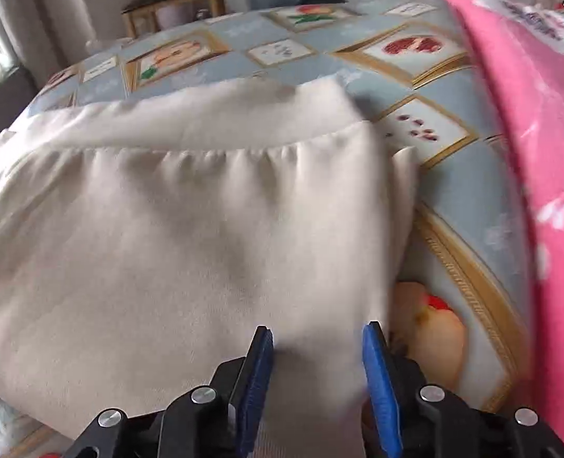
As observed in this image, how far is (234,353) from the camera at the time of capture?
0.126 m

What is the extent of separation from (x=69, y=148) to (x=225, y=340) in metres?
0.185

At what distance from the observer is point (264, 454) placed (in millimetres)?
101

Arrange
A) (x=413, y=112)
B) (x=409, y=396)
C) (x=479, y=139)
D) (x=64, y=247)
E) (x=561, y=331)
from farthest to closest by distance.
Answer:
(x=413, y=112) > (x=479, y=139) > (x=64, y=247) > (x=561, y=331) > (x=409, y=396)

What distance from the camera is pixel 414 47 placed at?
0.270m

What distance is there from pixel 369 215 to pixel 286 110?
0.113 metres

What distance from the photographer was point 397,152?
16.6 centimetres

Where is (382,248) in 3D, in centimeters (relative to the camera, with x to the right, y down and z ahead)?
(4.3, 0.8, 13.2)

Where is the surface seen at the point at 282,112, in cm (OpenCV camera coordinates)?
(-0.1, -8.1, 21.2)

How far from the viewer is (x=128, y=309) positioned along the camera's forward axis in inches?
5.31

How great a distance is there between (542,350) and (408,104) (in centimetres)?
19.0

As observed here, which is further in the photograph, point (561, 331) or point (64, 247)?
point (64, 247)

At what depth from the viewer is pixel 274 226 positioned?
0.511 ft

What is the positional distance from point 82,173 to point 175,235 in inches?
3.60

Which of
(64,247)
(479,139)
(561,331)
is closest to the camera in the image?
(561,331)

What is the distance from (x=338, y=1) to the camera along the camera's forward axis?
1.281 meters

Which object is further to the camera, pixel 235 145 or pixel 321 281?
pixel 235 145

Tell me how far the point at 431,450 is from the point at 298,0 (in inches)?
71.95

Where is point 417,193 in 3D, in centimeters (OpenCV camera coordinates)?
(7.3, -2.0, 16.2)

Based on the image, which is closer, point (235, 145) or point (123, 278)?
point (123, 278)

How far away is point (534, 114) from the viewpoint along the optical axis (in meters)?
0.199

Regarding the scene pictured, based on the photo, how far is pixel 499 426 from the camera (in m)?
0.057
